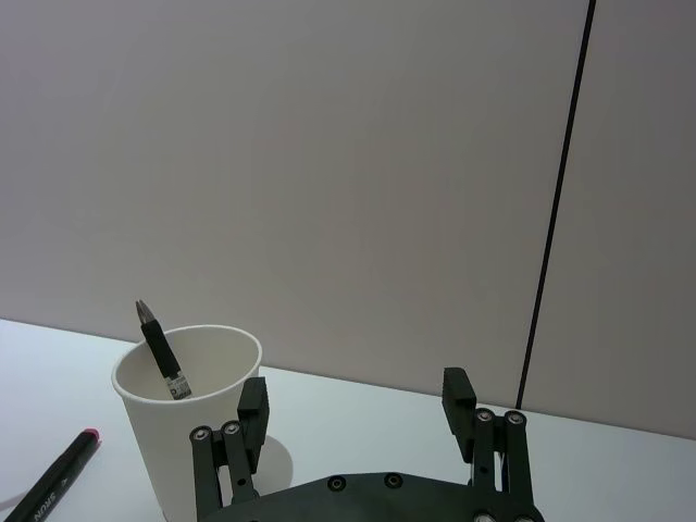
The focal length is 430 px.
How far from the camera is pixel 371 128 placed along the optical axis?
1.147 feet

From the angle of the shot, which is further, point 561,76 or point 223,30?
point 223,30

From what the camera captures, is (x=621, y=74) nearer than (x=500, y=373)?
Yes

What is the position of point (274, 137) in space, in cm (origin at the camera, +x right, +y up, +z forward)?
(-6.1, 10.8, 37.4)

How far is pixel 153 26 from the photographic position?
0.363 metres

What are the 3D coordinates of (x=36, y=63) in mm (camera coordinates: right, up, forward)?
(-293, 188, 404)

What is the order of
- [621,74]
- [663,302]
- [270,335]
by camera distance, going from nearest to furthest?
[621,74] < [663,302] < [270,335]

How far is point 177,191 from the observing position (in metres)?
0.421

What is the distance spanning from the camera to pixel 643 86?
0.288 meters

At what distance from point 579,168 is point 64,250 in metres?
0.530

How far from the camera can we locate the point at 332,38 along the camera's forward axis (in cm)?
33.1

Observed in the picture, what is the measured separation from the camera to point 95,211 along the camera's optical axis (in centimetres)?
45.6

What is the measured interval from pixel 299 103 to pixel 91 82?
0.207m

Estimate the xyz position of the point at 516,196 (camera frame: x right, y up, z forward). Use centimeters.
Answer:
(13.6, 5.2, 34.0)

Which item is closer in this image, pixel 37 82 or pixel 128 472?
pixel 128 472

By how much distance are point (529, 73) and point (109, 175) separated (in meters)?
0.397

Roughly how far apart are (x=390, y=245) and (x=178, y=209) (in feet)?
0.707

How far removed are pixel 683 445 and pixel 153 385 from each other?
0.450 meters

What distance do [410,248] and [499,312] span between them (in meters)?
0.099

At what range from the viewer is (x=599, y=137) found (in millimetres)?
308

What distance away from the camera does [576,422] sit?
398 millimetres

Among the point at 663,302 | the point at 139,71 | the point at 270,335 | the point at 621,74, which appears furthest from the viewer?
the point at 270,335

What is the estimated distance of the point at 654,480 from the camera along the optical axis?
1.157 ft
